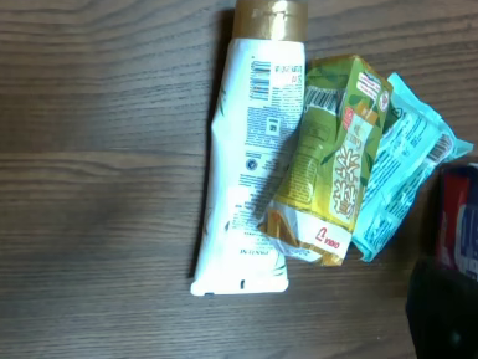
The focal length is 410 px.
- gap fingertips the teal packet at pixel (419, 145) (centimeters): 26.1
- forward distance from fingertips along the gripper's pointing direction to the white barcode at pixel (261, 67) (centimeters): 18.0
- lateral correction for the white barcode at pixel (261, 67): right
- range to the green packet at pixel (308, 221) (centimeters): 24.0
- the green packet at pixel (308, 221) horizontal offset from tool tip (centimeters; count right as positive): +7.1
